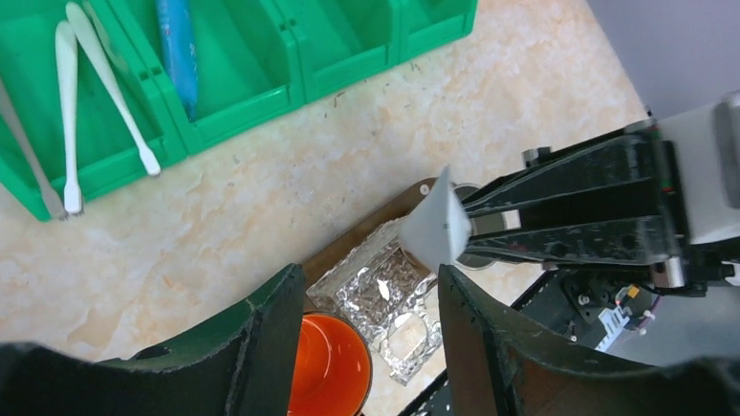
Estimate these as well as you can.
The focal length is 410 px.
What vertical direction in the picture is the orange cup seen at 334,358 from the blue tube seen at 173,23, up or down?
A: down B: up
A
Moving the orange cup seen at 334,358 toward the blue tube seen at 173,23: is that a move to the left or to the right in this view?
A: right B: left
B
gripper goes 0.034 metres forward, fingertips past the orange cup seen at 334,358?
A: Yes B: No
B
